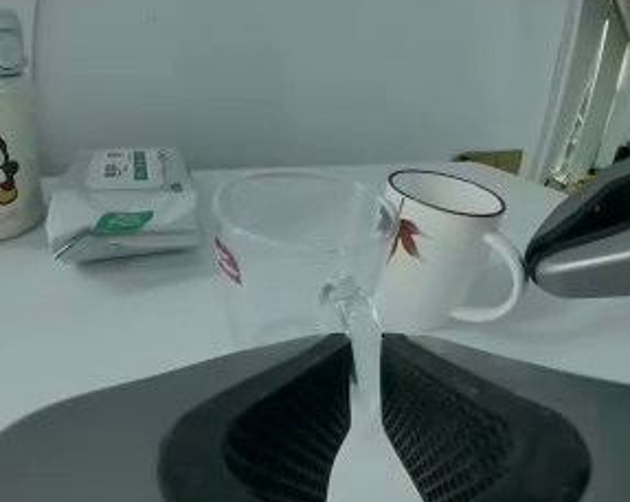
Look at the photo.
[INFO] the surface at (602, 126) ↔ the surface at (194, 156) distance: 452 cm
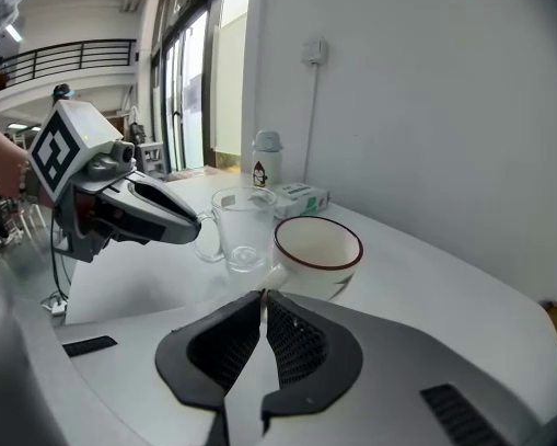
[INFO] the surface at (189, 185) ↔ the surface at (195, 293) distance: 46 cm
